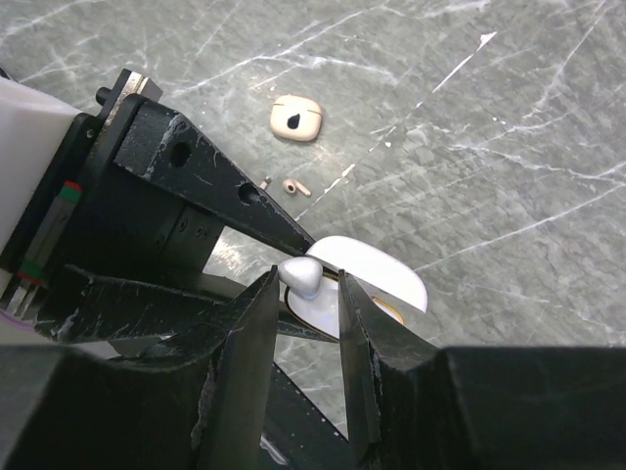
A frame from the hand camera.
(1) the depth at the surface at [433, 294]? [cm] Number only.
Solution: 42.1
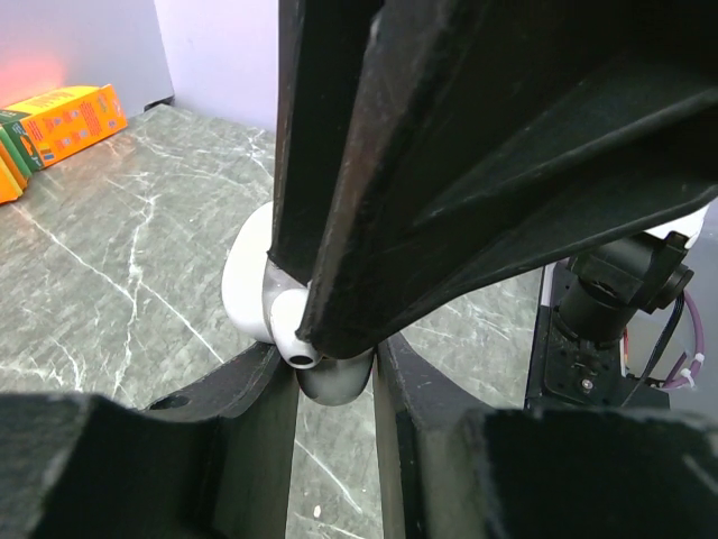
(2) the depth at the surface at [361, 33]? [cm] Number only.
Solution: 7.1
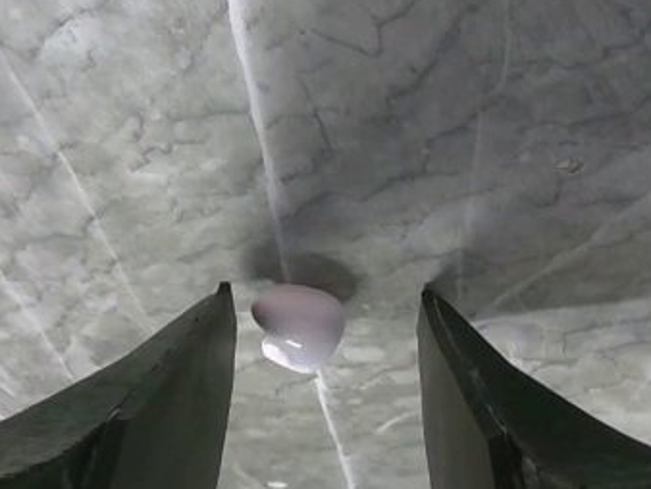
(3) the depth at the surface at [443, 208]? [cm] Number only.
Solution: 12.6
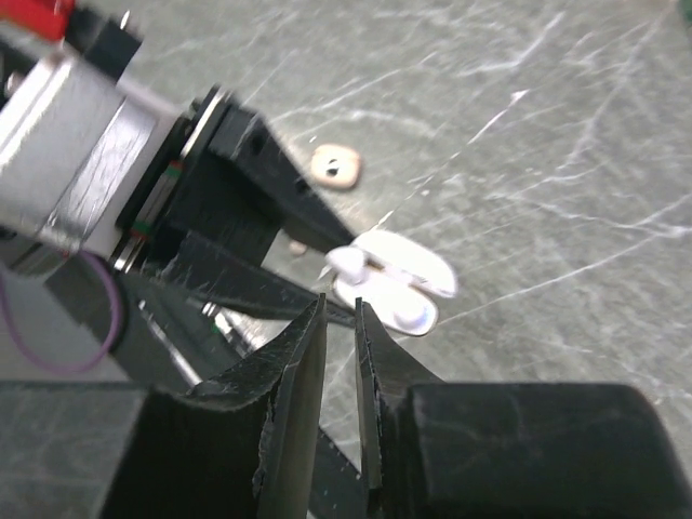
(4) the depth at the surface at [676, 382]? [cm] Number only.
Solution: 44.4
